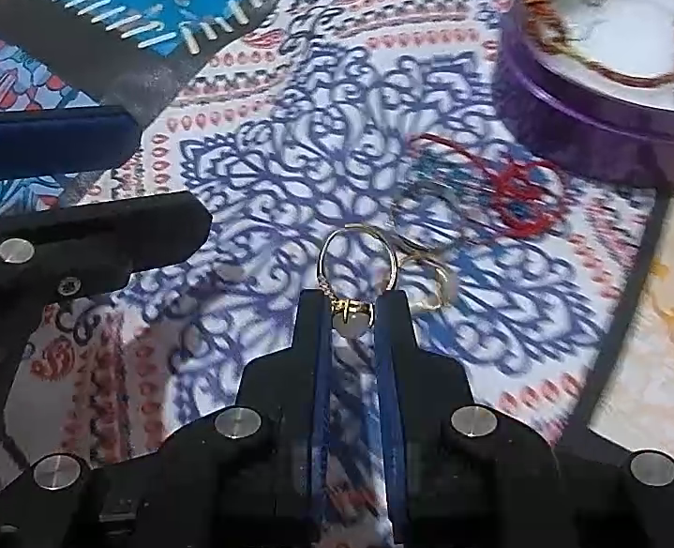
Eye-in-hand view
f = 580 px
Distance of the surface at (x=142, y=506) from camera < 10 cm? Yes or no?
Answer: yes
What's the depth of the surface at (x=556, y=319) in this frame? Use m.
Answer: 0.138 m
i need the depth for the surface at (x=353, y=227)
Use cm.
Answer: 15.7 cm
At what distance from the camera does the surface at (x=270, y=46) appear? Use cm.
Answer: 20.2 cm
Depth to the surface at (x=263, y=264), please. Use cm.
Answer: 15.3 cm
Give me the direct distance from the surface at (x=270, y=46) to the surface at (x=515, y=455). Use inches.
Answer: 6.8 in
